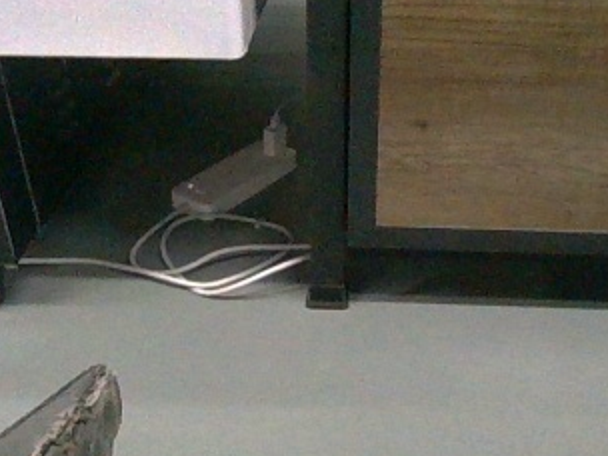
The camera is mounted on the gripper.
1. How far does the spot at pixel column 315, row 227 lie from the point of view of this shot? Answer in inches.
Close to 34.8 in.
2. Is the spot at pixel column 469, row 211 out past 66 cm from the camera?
yes
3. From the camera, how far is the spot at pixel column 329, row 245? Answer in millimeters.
I'd estimate 896 mm.
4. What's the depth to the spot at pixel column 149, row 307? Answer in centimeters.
It's about 99.2 cm away.
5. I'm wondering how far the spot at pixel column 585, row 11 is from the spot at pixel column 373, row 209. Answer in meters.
I'd say 0.294 m.
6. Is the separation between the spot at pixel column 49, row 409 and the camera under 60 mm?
no
